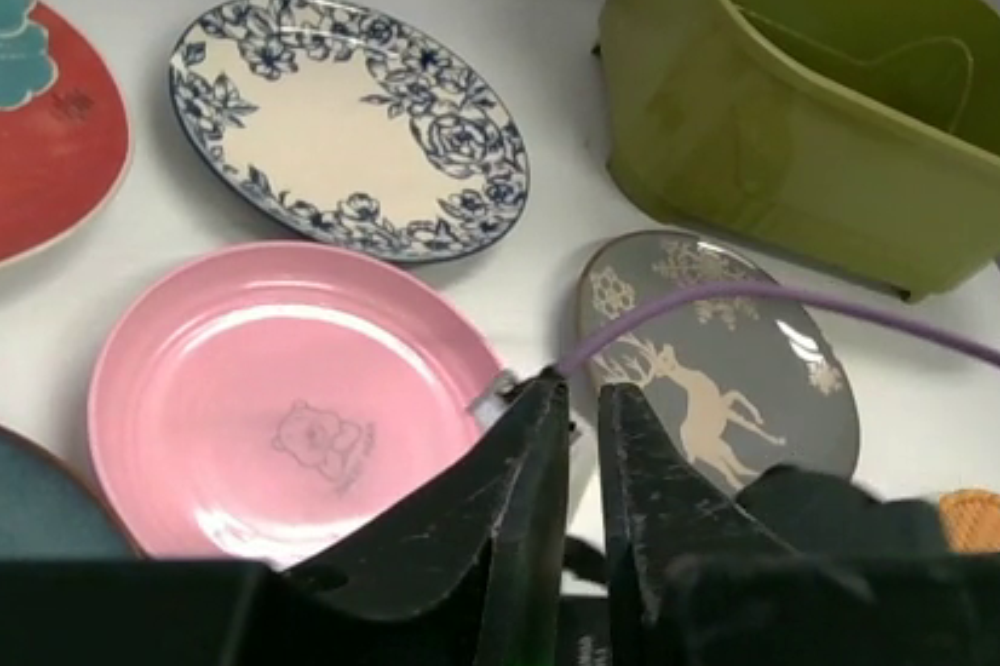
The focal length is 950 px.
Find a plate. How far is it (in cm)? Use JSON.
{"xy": [332, 112], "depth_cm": 56.8}
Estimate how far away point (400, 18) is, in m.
0.673
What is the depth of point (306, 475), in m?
0.427
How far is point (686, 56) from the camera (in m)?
0.603
